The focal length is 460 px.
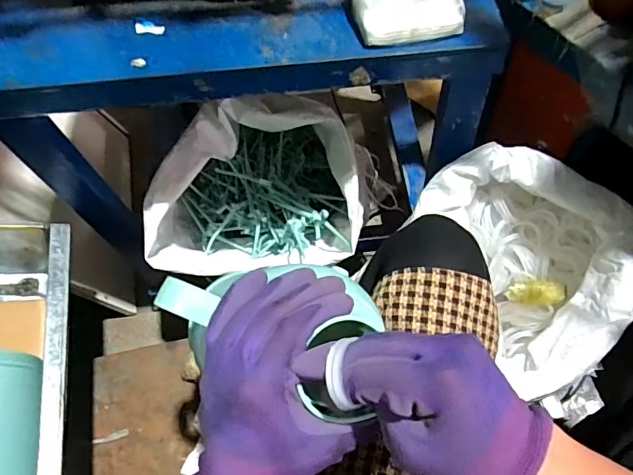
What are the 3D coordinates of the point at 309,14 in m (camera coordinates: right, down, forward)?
(-0.004, -0.269, 0.593)

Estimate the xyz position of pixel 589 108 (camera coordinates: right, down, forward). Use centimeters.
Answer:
(40.7, -19.1, 66.0)

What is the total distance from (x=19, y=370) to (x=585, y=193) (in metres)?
0.873

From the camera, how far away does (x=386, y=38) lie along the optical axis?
0.549 m

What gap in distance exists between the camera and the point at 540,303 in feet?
2.605

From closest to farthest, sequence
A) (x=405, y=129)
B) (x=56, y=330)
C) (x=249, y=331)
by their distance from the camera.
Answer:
1. (x=249, y=331)
2. (x=56, y=330)
3. (x=405, y=129)

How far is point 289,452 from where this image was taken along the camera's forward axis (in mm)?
280

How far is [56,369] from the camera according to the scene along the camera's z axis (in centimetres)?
68.4

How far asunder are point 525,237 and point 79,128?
3.455 feet

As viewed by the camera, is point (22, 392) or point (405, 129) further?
point (405, 129)

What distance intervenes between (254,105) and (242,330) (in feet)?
1.877

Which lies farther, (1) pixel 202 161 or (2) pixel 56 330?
(1) pixel 202 161

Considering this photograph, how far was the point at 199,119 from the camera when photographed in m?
0.843

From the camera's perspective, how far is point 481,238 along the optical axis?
2.723ft

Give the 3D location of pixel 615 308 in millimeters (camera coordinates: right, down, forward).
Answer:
(419, 99, 596)

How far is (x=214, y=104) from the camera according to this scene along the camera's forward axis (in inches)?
32.57

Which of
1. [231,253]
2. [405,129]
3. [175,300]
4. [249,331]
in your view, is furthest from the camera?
[405,129]

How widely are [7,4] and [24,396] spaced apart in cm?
51.0

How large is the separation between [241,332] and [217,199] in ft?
2.389

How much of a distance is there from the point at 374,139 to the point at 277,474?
3.842ft

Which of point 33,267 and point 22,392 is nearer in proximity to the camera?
point 22,392

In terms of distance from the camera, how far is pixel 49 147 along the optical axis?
688 mm

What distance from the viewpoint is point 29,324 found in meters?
0.904
